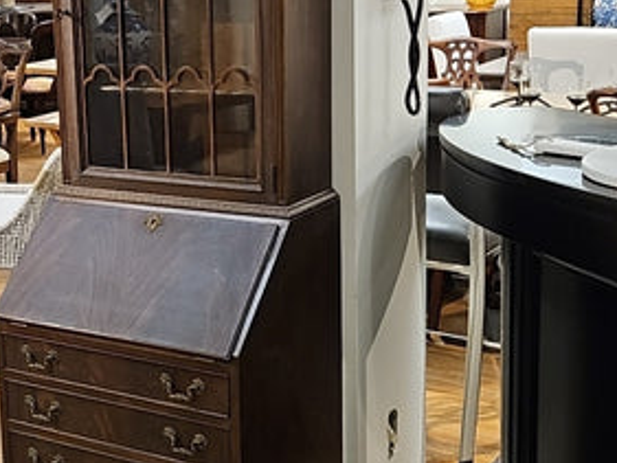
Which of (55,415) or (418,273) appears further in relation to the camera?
(418,273)

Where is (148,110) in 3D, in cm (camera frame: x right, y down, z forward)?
(-32, -24, 222)

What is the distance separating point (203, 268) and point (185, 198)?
0.55 ft

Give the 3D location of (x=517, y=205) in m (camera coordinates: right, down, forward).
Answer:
(0.38, -0.05, 2.14)

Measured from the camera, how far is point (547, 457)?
2.34 m

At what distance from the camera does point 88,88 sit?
2270mm

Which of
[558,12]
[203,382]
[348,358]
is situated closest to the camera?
[203,382]

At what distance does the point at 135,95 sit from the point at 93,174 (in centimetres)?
19

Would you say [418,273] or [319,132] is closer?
[319,132]

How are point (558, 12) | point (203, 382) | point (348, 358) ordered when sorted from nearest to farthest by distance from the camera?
point (203, 382), point (348, 358), point (558, 12)

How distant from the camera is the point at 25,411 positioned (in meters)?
2.24

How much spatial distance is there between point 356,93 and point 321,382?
587 millimetres

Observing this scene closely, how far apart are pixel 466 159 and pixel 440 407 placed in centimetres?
140

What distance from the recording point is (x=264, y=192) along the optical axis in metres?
2.13

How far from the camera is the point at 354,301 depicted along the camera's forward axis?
2.39 metres

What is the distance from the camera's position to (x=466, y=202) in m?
2.34

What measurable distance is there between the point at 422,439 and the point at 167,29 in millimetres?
1234

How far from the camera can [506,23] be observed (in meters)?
8.04

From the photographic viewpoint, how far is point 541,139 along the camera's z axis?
2.43m

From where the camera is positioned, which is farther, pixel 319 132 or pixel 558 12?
pixel 558 12

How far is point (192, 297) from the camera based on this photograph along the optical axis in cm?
208

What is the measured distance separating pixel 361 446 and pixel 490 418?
1.11 meters

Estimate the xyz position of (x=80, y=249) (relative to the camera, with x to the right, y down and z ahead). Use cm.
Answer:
(-45, 3, 222)
